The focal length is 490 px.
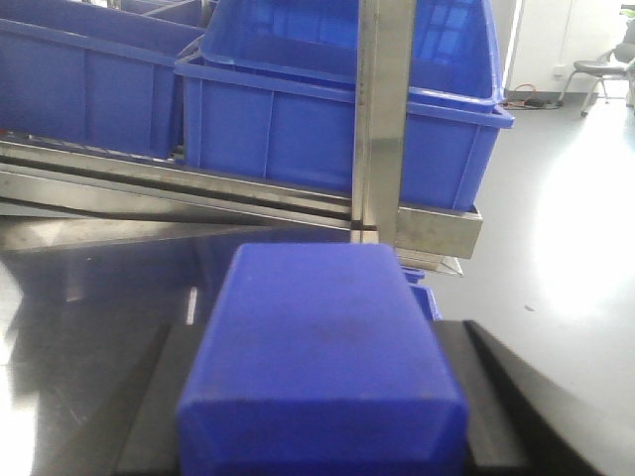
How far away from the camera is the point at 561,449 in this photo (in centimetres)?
6.7

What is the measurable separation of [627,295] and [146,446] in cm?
203.3

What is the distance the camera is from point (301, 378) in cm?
7.2

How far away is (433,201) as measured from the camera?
2.399 ft

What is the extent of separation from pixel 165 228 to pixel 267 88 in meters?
0.238

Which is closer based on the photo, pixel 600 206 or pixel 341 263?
pixel 341 263

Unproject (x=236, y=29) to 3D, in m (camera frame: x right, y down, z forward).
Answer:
(-0.132, -0.321, 0.819)

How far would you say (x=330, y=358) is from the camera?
77 millimetres

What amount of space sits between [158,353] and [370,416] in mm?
47

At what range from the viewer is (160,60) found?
28.43 inches

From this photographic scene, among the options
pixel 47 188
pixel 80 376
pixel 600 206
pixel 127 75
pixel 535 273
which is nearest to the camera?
pixel 80 376

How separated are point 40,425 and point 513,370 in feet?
1.274

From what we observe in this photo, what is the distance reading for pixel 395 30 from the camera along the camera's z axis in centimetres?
56.5

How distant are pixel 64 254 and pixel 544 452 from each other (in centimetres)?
63.1

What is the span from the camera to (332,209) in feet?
2.345

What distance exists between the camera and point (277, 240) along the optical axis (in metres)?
0.648

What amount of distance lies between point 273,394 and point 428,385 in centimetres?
2.2

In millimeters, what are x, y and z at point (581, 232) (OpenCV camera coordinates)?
(1179, 48, 2191)

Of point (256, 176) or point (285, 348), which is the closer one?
point (285, 348)

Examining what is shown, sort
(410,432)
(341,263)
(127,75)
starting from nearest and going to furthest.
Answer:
(410,432)
(341,263)
(127,75)

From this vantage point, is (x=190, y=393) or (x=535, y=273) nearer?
(x=190, y=393)

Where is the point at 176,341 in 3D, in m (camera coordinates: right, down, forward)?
(-0.028, 0.024, 0.100)

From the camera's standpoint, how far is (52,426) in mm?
366
